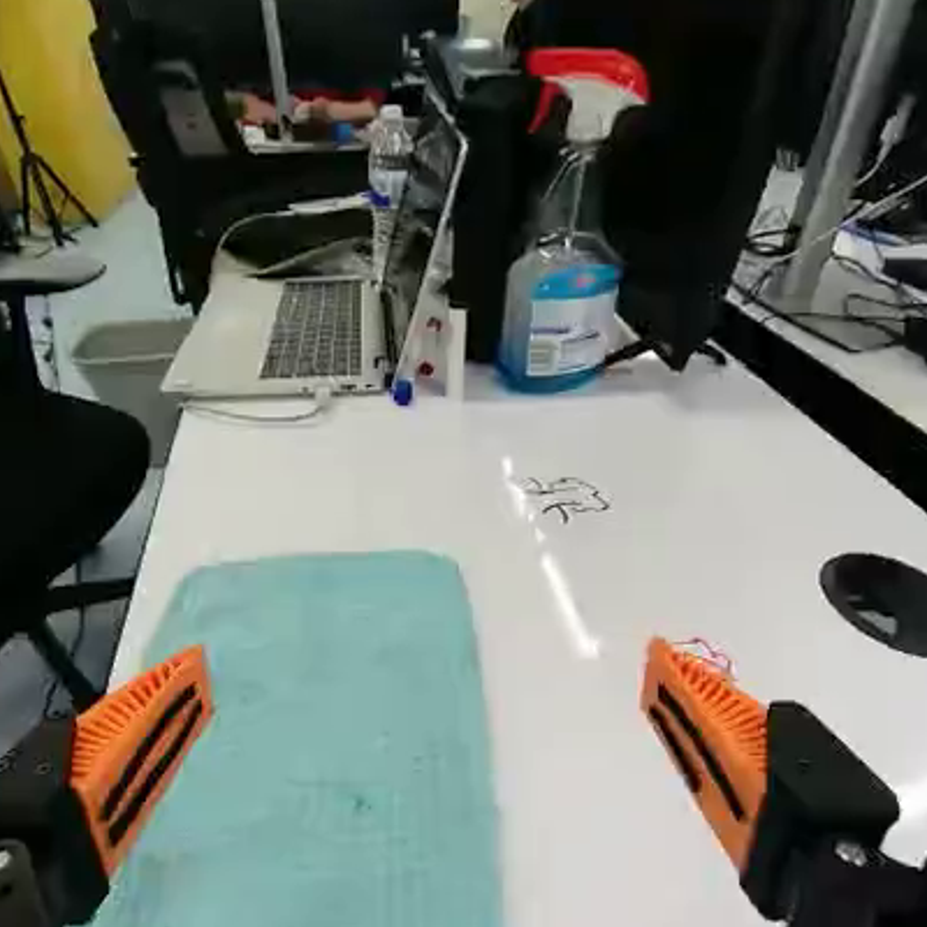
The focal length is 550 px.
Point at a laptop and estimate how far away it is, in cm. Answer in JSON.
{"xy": [302, 330], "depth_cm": 64.5}
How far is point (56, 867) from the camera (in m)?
0.109
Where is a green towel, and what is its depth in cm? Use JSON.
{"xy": [302, 770], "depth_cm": 26.8}
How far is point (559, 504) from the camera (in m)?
0.442
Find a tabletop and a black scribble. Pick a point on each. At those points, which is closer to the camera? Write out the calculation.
Tabletop: at (661, 909), depth ≈ 23.6 cm
Black scribble: at (564, 497), depth ≈ 44.9 cm
Compare the depths: 23.6 < 44.9
Closer: tabletop
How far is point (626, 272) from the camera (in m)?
0.582
